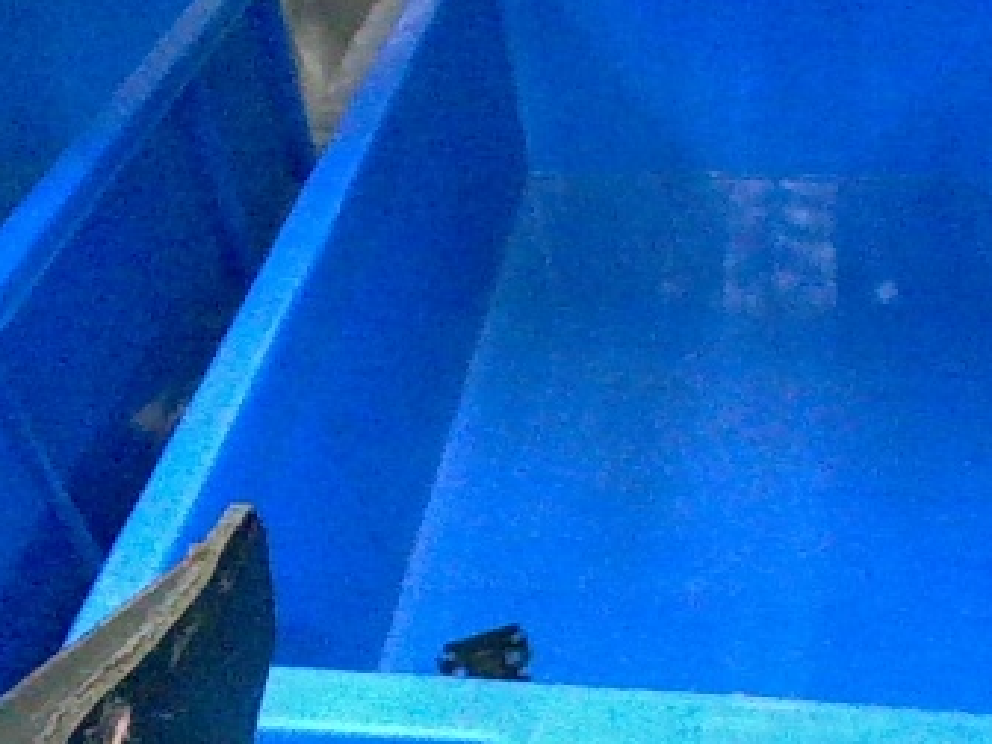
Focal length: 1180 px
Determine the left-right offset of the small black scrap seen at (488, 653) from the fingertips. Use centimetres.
It's 7.4 centimetres left.
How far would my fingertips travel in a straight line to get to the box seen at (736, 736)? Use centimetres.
My estimate: 18.4 centimetres.
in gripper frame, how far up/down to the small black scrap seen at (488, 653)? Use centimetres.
It's 29.3 centimetres down.
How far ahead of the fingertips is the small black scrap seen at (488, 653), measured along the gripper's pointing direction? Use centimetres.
Looks like 26.6 centimetres.
